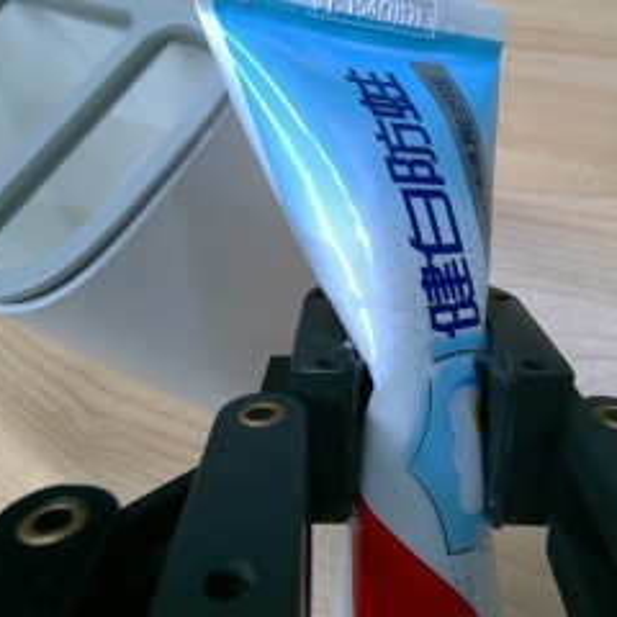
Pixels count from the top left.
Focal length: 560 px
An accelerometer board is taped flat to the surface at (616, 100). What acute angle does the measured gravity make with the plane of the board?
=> 90 degrees
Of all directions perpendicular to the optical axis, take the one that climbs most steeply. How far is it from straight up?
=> 56 degrees
